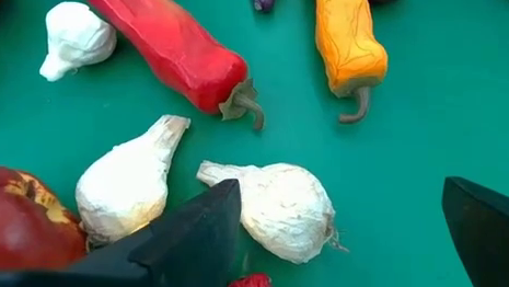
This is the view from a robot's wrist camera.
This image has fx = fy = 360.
Distance from the fingertips to the garlic bulb at 278,207: 1.9 inches.
With respect to the gripper tips, the lateral displacement of the red fruit at 4,218 is 4.4 inches to the left.
The TCP, moving up or down in the tool frame to center on the red fruit at 4,218, needs to go 0.4 inches down.
